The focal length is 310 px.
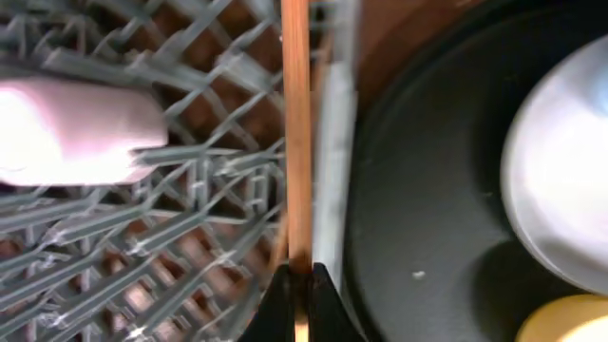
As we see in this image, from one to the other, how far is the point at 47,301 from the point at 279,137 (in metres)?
0.268

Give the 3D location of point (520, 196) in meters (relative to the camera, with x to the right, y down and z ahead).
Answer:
(0.161, 0.018, 0.229)

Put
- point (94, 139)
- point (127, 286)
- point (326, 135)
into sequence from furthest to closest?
1. point (127, 286)
2. point (94, 139)
3. point (326, 135)

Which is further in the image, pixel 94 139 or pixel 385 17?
pixel 385 17

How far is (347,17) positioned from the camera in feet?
0.478

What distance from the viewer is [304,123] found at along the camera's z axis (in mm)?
85

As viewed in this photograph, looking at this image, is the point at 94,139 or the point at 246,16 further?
the point at 246,16

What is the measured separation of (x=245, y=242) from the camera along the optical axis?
25.4 cm

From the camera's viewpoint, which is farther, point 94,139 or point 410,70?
point 410,70

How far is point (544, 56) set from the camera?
0.725 feet

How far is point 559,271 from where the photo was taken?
225mm

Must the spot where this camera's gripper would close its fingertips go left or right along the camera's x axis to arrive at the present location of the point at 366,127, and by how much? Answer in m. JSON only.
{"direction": "right", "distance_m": 0.048}

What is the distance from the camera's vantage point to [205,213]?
251mm

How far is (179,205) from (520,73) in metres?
0.284

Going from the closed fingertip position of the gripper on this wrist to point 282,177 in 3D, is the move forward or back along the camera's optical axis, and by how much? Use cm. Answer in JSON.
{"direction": "forward", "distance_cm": 14.9}

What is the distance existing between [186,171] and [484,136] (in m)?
0.236

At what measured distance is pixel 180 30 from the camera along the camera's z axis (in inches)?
9.83

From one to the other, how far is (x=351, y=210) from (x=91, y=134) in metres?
0.183

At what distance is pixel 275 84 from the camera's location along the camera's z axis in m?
0.240

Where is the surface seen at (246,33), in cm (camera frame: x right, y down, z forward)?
(-4.6, -10.8, 24.1)

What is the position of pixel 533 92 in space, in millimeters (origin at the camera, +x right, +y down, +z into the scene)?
(166, -57, 221)

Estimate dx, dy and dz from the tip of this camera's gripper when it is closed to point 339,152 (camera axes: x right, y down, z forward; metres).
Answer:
(0.018, -0.043, 0.058)

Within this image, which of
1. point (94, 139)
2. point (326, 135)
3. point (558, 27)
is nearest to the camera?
point (326, 135)

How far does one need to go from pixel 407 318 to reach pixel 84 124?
269 mm

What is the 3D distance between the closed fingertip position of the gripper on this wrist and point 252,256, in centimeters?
17.1

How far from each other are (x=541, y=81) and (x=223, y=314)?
30.8 cm

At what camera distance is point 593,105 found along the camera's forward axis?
0.715ft
